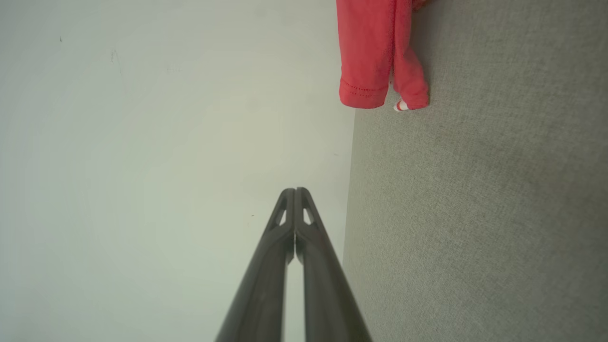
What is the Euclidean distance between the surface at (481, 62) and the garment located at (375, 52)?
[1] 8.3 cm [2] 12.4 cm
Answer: 1
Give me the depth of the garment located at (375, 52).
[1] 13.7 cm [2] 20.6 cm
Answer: 2
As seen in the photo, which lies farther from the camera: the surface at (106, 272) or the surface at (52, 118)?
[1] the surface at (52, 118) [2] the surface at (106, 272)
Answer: 2
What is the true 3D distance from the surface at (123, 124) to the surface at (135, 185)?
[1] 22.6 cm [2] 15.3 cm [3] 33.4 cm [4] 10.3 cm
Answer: 2
